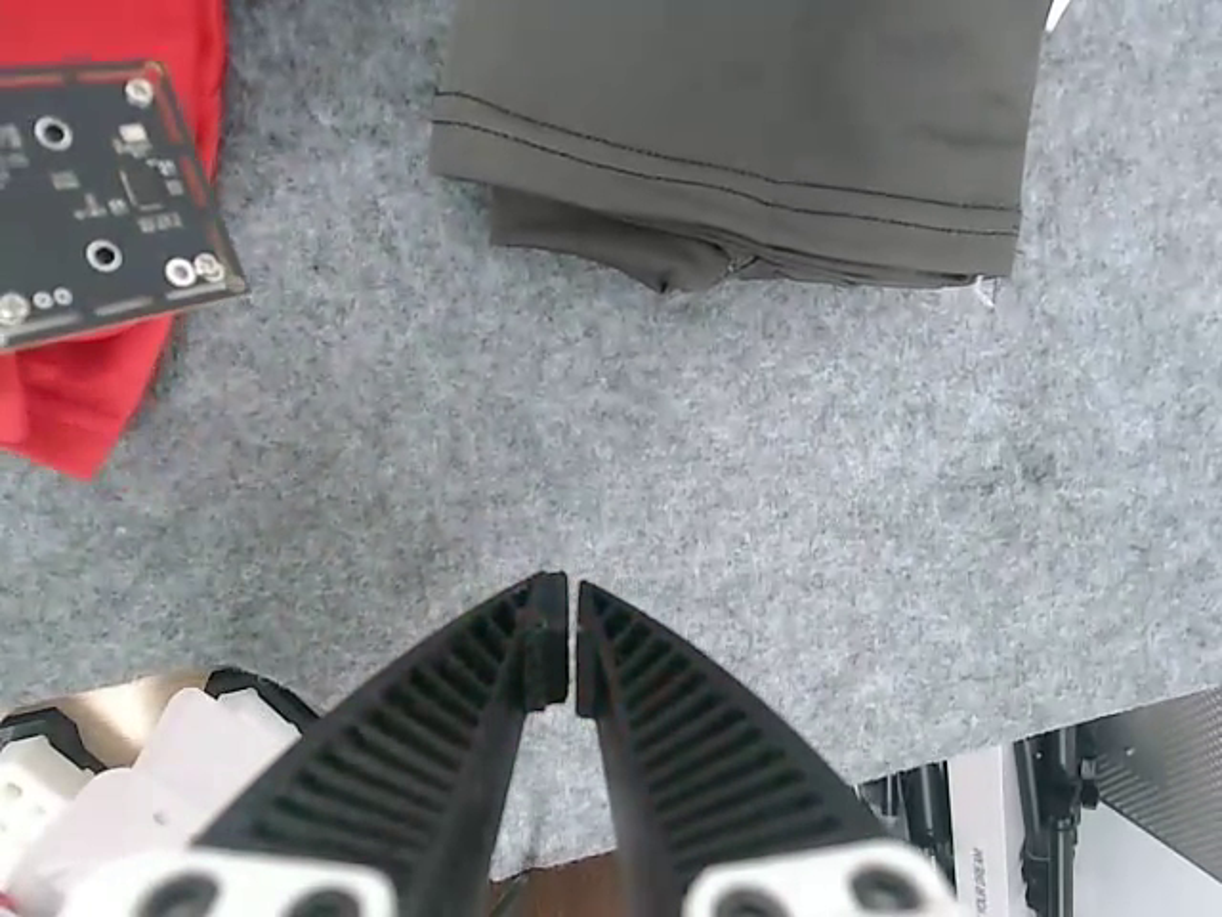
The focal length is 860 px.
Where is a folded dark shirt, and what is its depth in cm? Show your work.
Location: (743, 113)
Edges: (430, 147), (1026, 147)
Size in pixels = 1026 - 430 = 596 px
Real size ≈ 15.4 cm
Depth = focal length · real size / size in pixels = 860 · 15.4 / 596 = 22.2 cm
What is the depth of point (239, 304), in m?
0.229
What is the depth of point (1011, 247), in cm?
22.5
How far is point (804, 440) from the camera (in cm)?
27.4
